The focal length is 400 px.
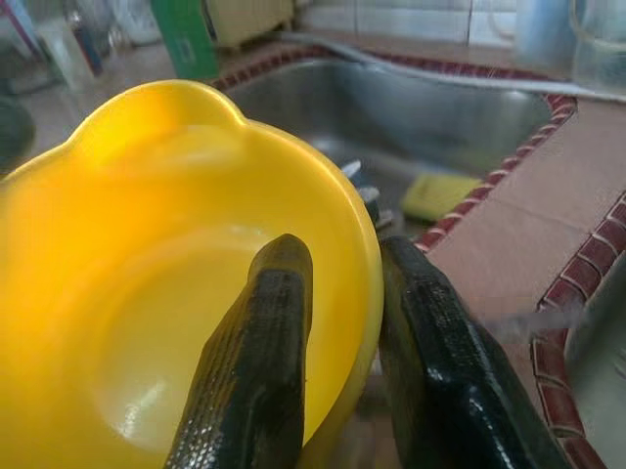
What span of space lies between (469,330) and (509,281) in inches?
6.18

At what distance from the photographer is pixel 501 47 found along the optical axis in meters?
0.449

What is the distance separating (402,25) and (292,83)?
0.559 ft

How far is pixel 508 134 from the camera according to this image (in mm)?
403

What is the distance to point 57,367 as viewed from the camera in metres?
0.139

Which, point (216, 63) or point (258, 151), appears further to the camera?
point (216, 63)

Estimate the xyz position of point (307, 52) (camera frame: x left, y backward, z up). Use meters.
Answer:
(0.006, -0.575, 0.258)

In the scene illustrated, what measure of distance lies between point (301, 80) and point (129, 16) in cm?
42.9

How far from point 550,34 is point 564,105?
80mm

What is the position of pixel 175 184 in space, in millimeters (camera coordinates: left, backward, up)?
(53, -154, 18)

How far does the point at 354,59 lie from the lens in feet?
1.718

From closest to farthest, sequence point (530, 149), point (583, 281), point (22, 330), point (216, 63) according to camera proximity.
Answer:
point (22, 330) < point (583, 281) < point (530, 149) < point (216, 63)

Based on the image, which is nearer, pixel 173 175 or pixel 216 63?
pixel 173 175

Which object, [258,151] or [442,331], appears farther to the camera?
[258,151]

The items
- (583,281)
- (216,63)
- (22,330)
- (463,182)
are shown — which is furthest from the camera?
(216,63)

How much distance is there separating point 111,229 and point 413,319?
13.0 centimetres

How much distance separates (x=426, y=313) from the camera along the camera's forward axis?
0.068m

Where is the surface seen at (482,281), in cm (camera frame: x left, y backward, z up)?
(-8.9, -20.4, -2.7)

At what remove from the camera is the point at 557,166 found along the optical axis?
26.7 cm

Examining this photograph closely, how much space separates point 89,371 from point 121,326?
0.060 ft

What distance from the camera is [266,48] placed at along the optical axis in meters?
0.612

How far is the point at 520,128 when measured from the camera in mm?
385

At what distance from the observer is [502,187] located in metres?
0.260
